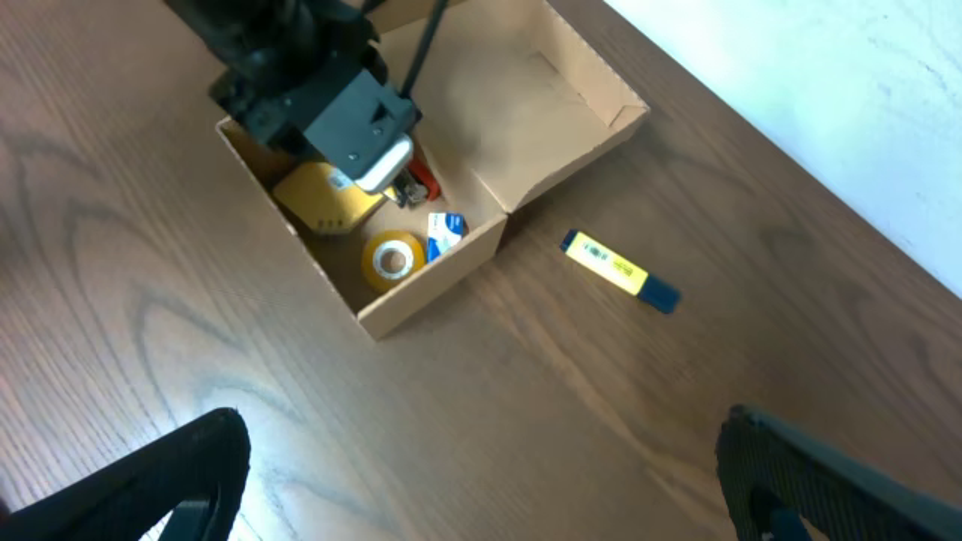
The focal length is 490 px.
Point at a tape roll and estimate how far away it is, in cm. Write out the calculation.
Position in the image: (393, 262)
Edge pixels: (364, 275), (416, 239)
Span in the image = √((416 − 364)² + (275 − 239)²) = 63 px
Real span ≈ 5.5 cm
Depth = focal length × real span ÷ span in the image = 490 × 5.5 ÷ 63 = 42.8 cm
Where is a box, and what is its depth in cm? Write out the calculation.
Position in the image: (526, 102)
Edge pixels: (316, 267), (579, 36)
Span in the image = √((579 − 316)² + (267 − 36)²) = 350 px
Real span ≈ 30.1 cm
Depth = focal length × real span ÷ span in the image = 490 × 30.1 ÷ 350 = 42.1 cm
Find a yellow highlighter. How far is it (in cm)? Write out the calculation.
Position in the image: (586, 250)
Edge pixels: (566, 238), (675, 304)
Span in the image = √((675 − 566)² + (304 − 238)²) = 127 px
Real span ≈ 11.5 cm
Depth = focal length × real span ÷ span in the image = 490 × 11.5 ÷ 127 = 44.4 cm
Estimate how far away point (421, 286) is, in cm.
36.9
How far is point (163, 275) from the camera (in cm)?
43.1
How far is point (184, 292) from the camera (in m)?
0.43
